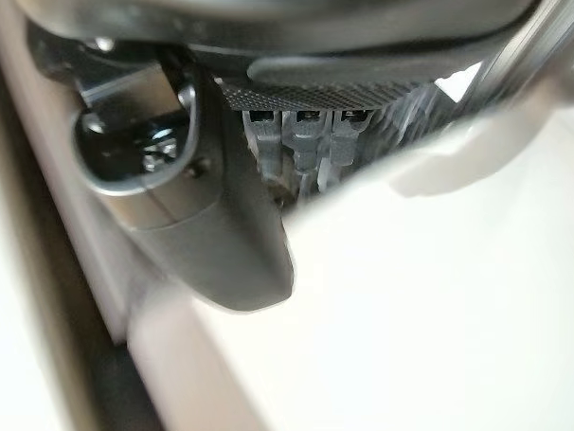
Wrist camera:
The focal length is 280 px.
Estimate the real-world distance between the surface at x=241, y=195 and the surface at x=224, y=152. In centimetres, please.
1.1cm.

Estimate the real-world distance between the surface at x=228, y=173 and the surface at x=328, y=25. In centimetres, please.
3.3cm.

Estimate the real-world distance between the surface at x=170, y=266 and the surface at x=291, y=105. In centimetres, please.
5.4cm.

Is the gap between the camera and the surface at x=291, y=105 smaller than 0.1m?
Yes.

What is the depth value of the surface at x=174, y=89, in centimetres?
5.2cm.

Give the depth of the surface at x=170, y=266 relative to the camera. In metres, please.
0.072m.

